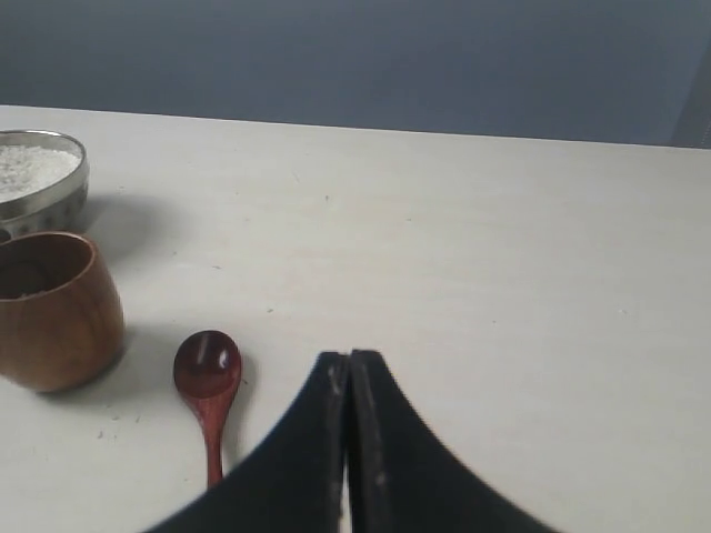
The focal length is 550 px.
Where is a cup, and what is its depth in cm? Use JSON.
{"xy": [50, 317], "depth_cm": 29.7}
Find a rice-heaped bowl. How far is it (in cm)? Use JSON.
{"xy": [57, 207], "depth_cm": 42.5}
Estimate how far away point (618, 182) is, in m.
0.577
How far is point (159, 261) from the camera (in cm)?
44.6
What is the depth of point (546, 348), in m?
0.375
